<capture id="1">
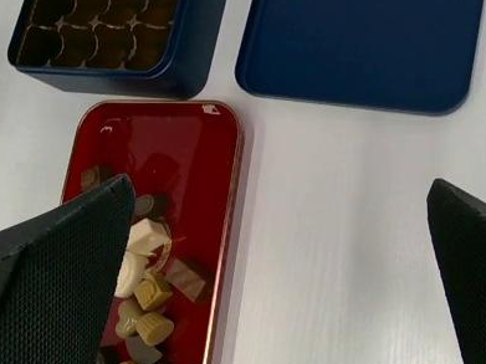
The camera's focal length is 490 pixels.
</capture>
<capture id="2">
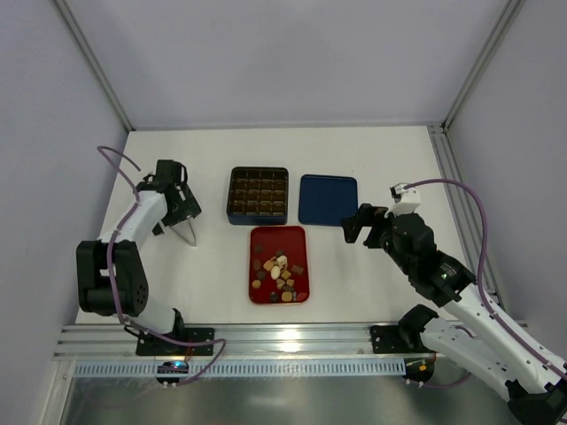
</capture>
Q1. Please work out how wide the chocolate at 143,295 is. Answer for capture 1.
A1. Approximately 0.026 meters.

